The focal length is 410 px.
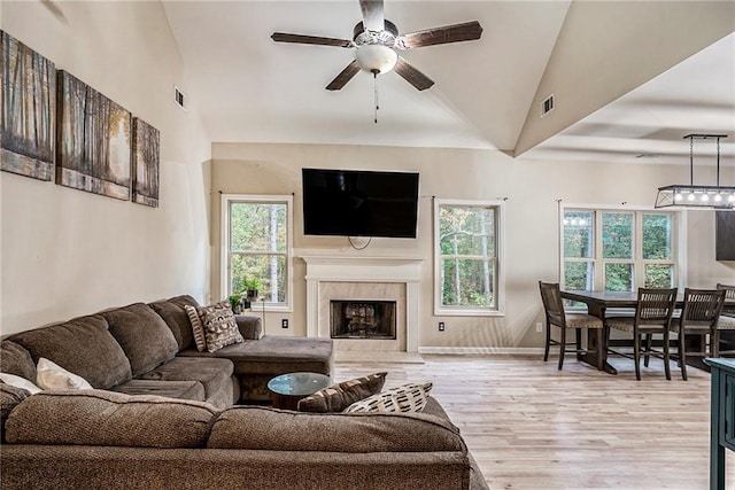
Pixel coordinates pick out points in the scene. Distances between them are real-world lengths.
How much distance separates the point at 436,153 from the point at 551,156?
1.53m

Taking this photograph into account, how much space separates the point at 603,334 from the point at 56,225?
5.38 m

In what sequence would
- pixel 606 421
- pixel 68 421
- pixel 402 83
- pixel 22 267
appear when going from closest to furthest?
pixel 68 421, pixel 22 267, pixel 606 421, pixel 402 83

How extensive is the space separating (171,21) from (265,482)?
4.57 m

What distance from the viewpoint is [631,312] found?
17.5 ft

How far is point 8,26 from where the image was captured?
216cm

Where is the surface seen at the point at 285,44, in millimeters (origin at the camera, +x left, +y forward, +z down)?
(869, 4332, -2126)

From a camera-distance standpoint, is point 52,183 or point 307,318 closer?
point 52,183

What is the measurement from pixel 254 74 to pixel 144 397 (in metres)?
4.23

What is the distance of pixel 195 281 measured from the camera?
498cm

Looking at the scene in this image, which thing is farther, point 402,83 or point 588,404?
point 402,83

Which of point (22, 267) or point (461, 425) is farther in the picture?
point (461, 425)

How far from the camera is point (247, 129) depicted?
543 centimetres

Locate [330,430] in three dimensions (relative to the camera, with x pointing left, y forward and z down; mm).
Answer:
(109, 1198, 544)

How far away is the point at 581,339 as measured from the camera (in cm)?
553

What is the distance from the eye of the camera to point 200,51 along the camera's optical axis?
445 centimetres

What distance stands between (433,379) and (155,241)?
3194 millimetres

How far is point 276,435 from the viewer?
118cm

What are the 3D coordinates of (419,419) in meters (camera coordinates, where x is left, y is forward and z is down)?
(-0.16, 1.24, 0.53)

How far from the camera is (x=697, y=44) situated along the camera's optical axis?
2.60m

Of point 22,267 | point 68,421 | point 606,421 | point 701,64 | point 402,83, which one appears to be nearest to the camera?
point 68,421

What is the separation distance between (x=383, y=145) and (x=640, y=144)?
3088 millimetres

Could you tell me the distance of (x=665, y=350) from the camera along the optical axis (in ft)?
14.7
